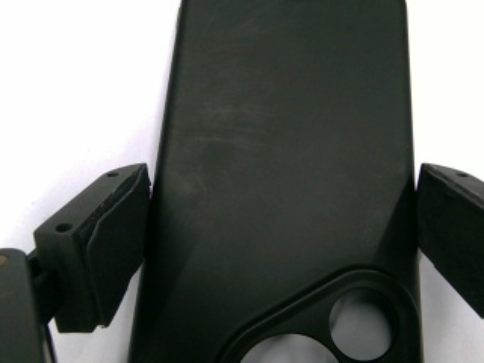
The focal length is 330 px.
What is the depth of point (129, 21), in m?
0.120
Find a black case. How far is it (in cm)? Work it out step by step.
Position in the image: (282, 220)
Endpoints: (155, 181), (412, 181)
Span in pixels = 412 - 155 = 257 px
Real span ≈ 7.0 cm
Distance = focal length · real span / span in pixels = 330 · 7.0 / 257 = 9.0 cm
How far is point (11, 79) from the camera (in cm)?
11.3
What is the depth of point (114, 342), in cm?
8.5
